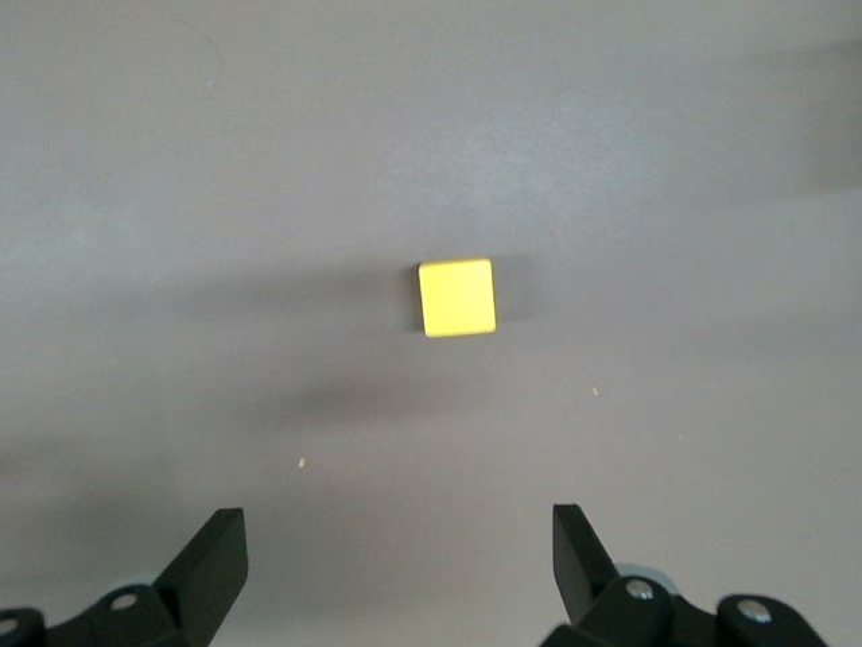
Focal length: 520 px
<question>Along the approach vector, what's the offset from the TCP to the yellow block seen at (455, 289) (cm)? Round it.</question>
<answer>Roughly 21 cm.</answer>
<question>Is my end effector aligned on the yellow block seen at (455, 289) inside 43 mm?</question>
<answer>No.</answer>
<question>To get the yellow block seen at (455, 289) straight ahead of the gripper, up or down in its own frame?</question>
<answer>Up.</answer>
